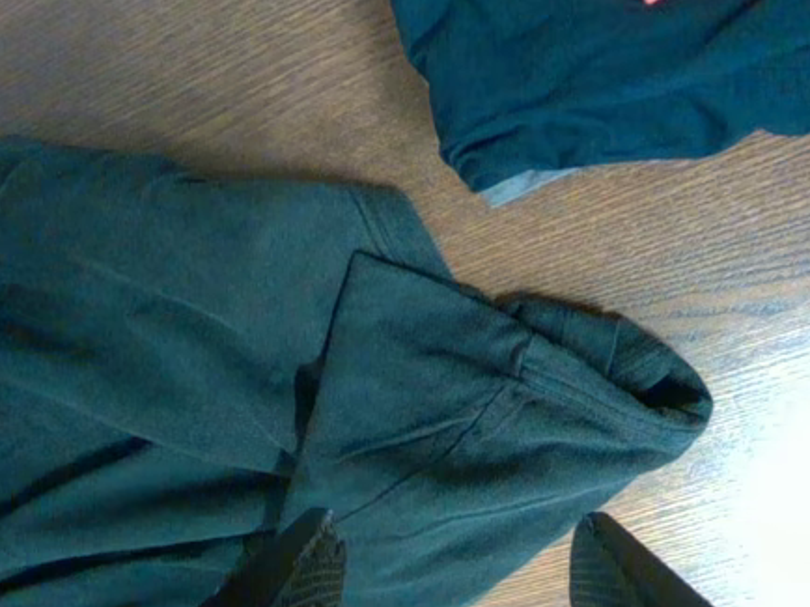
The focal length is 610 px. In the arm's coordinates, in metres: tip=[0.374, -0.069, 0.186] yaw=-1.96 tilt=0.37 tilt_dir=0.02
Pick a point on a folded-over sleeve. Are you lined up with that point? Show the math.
Folded-over sleeve: pixel (497, 415)
Going straight down, the gripper lands at: (518, 362)
Error right in the image ≈ -0.009 m
Error up in the image ≈ -0.025 m
Image right, in the arm's axes = (cos(yaw), sin(yaw)) = (cos(-1.96), sin(-1.96)) = (-0.379, -0.925)
Image up, in the arm's axes = (-sin(yaw), cos(yaw)) = (0.925, -0.379)
Move = error right * image right + error up * image up = -0.009 * (-0.379, -0.925) + (-0.025) * (0.925, -0.379) = (-0.020, 0.018) m
Target = tip + move = (0.374, -0.069) + (-0.020, 0.018) = (0.354, -0.051) m
Distance to move = sqrt((-0.020)^2 + 0.018^2) = 0.027 m
Lined up (within 0.02 m)? 0.027 >= 0.02, so no
